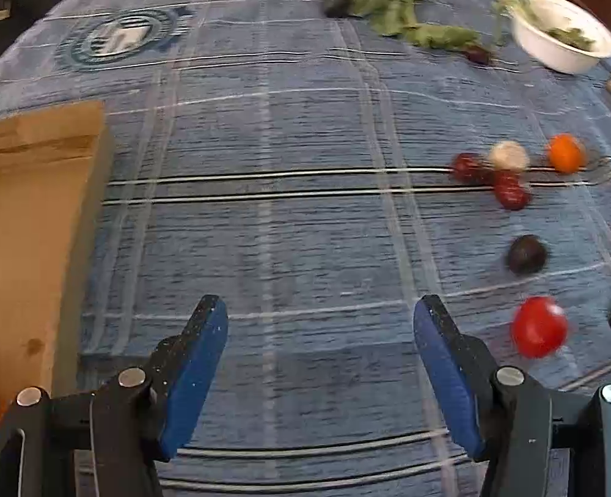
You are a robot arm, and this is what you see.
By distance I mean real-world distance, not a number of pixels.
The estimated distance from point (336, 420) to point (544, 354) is 104 mm.
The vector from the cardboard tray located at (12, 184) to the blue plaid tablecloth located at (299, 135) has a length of 204 mm.
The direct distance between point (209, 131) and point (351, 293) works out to 142 mm.
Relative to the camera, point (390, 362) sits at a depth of 164 mm.
